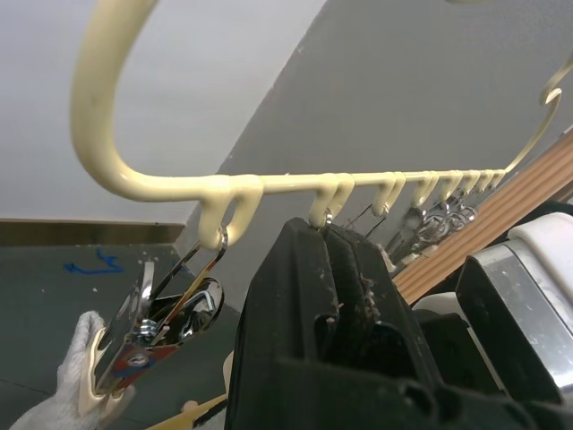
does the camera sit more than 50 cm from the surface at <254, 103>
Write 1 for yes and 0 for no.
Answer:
1
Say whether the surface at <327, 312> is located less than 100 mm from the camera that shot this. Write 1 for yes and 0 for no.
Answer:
1
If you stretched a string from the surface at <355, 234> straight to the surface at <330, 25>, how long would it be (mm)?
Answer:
The distance is about 908 mm.
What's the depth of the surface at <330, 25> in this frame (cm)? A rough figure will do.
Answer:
It's about 86 cm away.
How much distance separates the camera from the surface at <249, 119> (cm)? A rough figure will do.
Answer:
I'd say 103 cm.
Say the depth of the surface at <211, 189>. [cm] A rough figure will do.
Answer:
That's 8 cm.
